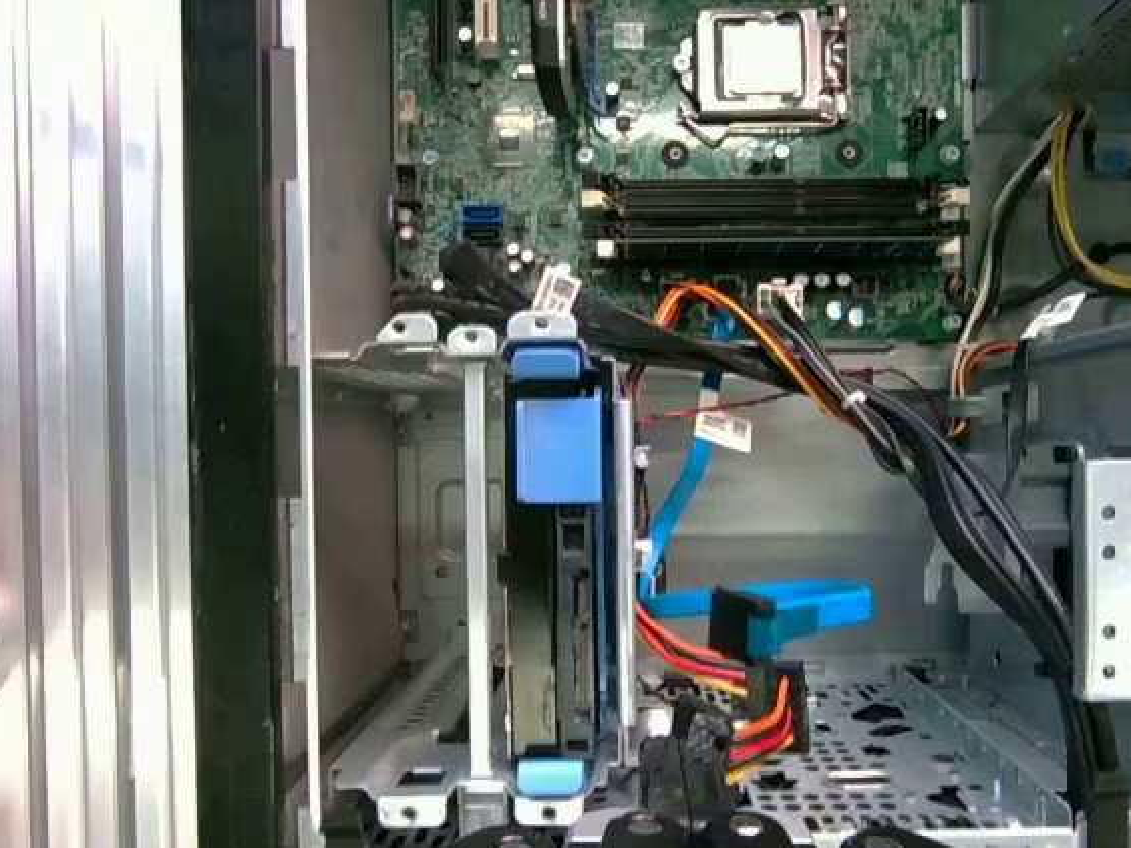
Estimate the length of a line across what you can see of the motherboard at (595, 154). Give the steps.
Real span ≈ 24.2 cm
Edge pixels: (395, 154), (962, 154)
Span in pixels = 962 - 395 = 567 px
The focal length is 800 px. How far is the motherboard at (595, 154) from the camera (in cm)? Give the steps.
Distance from the camera = focal length × real span / span in pixels = 800 × 24.2 / 567 = 34.1 cm
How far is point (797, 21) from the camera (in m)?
0.335
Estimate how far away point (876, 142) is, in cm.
33.9
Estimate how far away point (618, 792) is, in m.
0.211
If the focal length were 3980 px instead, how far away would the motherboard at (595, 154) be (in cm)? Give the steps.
Distance from the camera = focal length × real span / span in pixels = 3980 × 24.2 / 567 = 169.9 cm
